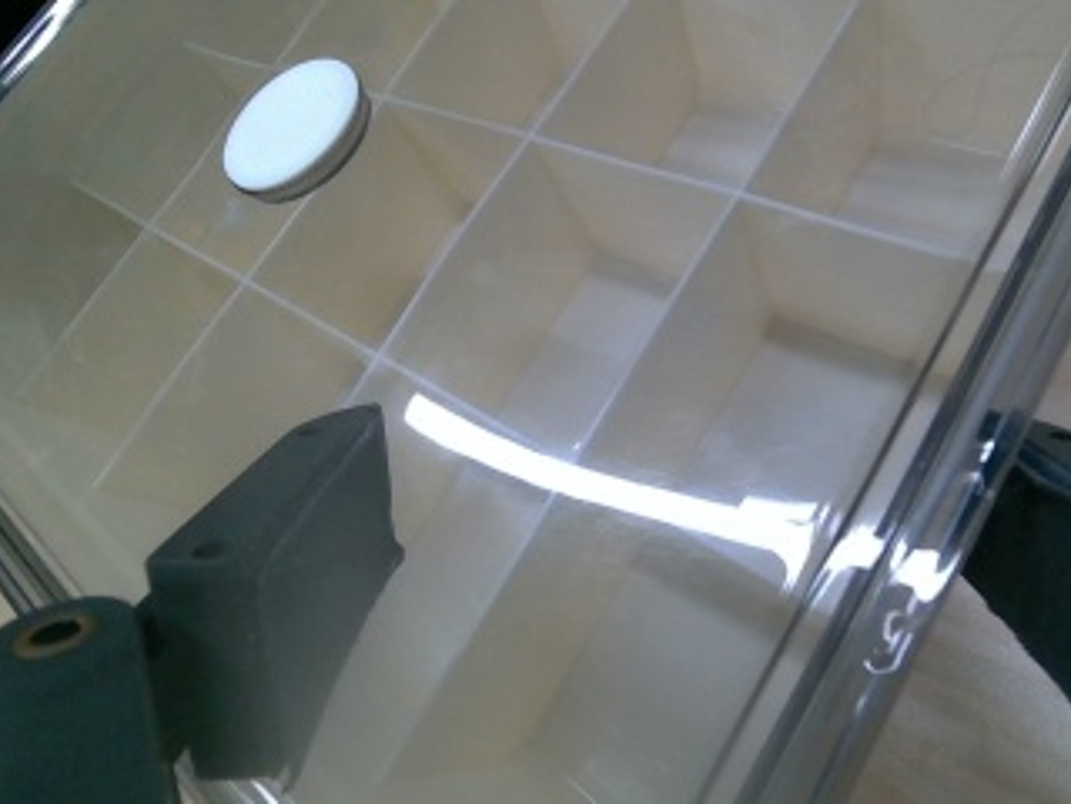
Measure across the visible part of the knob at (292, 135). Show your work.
Physical span ≈ 3.3 cm
Opposite edges: (239, 189), (352, 75)
Span in the image = sqrt((352 - 239)^2 + (189 - 75)^2) = 161 px
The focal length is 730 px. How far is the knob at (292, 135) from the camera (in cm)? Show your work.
Depth = focal length * physical span / span in the image = 730 * 3.3 / 161 = 15.0 cm
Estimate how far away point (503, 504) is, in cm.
18.9
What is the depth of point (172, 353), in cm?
23.1
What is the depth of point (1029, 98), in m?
0.160
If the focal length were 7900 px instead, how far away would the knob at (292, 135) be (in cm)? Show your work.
Depth = focal length * physical span / span in the image = 7900 * 3.3 / 161 = 161.9 cm
